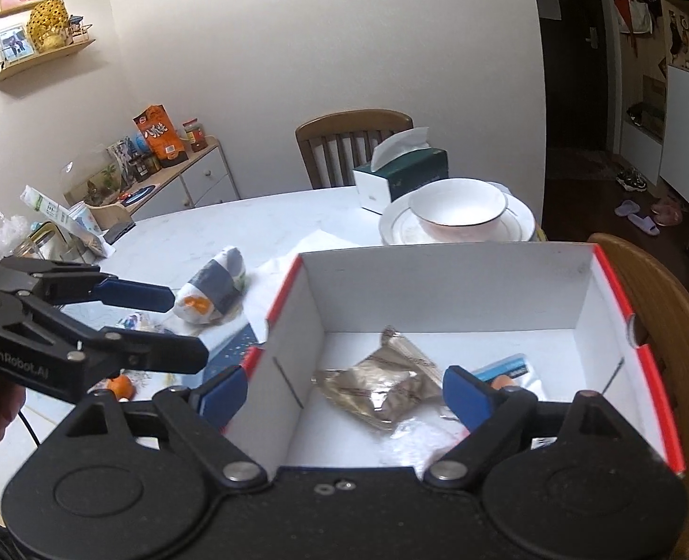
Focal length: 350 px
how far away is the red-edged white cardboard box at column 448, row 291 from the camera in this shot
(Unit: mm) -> around 320 millimetres
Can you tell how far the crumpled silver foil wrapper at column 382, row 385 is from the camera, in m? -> around 0.270 metres
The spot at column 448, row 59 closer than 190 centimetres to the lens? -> yes
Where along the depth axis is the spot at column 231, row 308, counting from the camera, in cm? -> around 46.5 centimetres
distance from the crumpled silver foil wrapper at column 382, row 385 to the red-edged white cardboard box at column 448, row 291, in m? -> around 0.112 metres
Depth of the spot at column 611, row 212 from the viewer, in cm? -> around 166.7 centimetres
